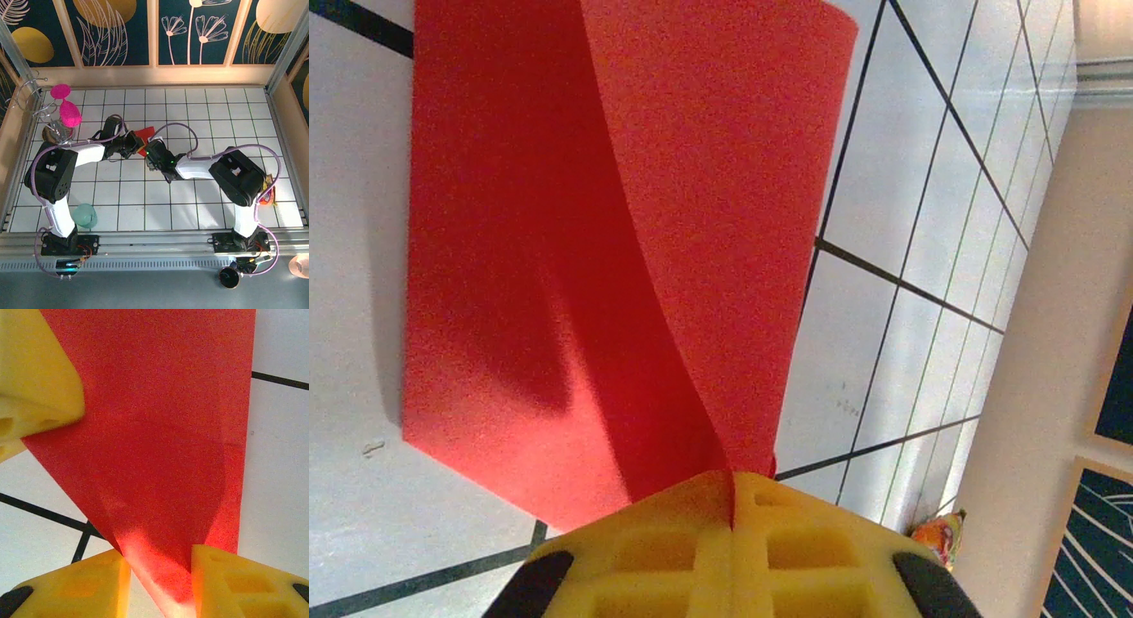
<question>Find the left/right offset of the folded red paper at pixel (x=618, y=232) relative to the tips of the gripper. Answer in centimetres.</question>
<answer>Left 2.5 cm.</answer>
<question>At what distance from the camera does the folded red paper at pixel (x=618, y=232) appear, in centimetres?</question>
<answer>11.7 cm.</answer>
